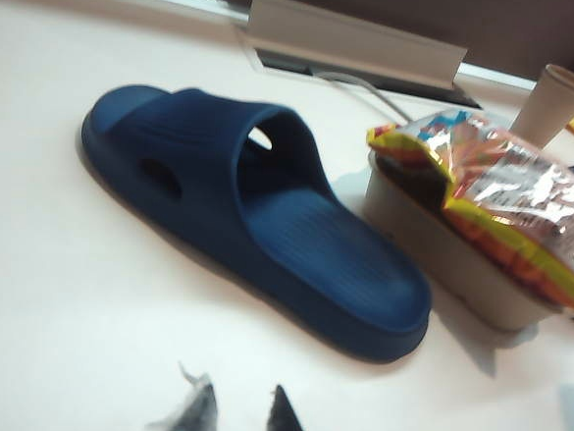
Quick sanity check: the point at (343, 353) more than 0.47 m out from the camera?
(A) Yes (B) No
B
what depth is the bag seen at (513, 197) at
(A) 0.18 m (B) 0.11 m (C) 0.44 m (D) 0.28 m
D
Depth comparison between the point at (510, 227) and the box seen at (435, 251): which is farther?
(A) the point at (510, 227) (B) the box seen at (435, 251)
B
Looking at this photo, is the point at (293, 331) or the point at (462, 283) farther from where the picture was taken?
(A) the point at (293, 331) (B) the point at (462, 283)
B
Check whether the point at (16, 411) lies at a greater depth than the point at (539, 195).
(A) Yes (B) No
B
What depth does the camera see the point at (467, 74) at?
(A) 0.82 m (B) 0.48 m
A
